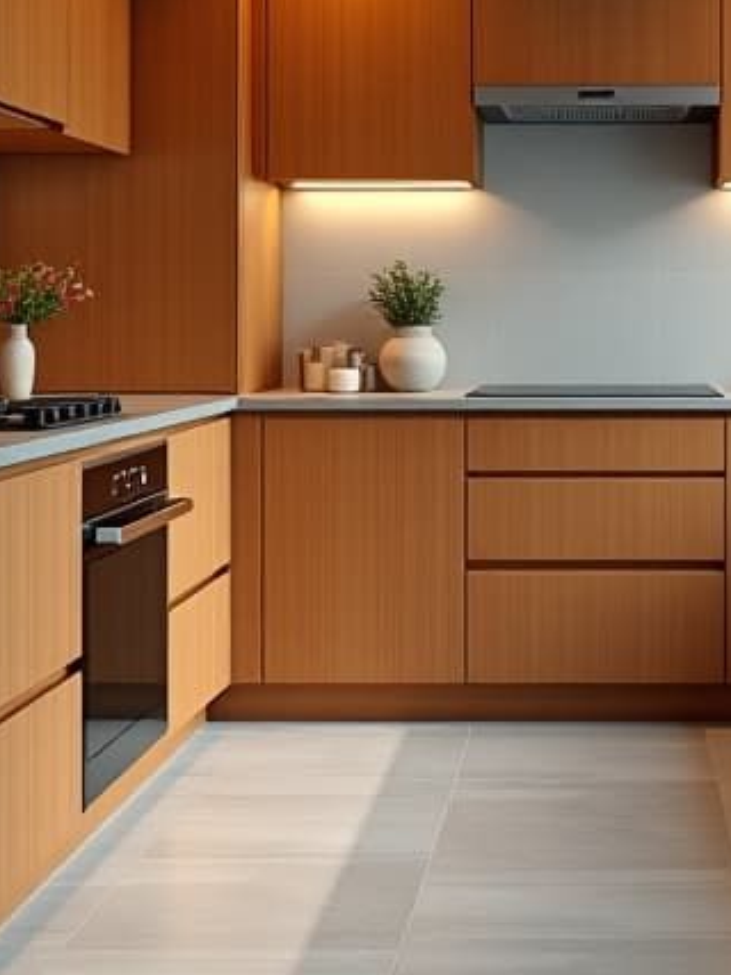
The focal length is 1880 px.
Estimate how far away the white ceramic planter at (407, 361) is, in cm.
512.5
